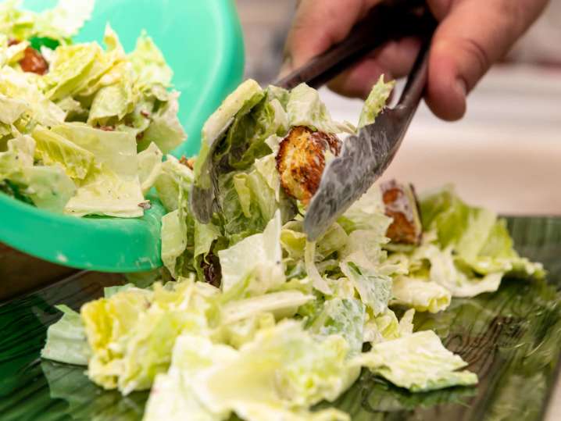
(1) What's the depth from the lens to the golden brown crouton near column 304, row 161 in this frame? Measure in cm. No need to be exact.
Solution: 48 centimeters
